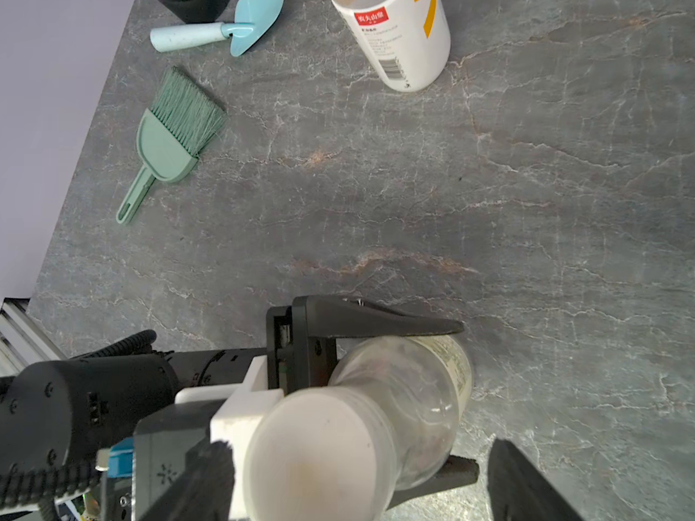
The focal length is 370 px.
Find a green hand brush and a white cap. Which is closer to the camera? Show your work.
Green hand brush: at (182, 119), depth ≈ 44.2 cm
White cap: at (320, 475), depth ≈ 9.6 cm
Comparison: 9.6 < 44.2
Closer: white cap
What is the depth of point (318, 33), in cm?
38.3
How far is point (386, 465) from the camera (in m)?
0.10
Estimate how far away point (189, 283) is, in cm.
41.1
